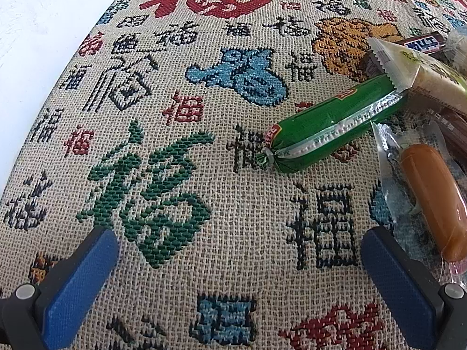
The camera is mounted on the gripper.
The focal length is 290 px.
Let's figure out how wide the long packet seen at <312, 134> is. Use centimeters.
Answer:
2.2 cm
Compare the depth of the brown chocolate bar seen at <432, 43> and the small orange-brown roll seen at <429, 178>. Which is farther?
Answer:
the brown chocolate bar
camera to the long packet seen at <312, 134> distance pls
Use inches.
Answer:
4.7 in
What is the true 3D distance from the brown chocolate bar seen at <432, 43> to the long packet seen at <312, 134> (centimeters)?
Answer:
13.7 cm
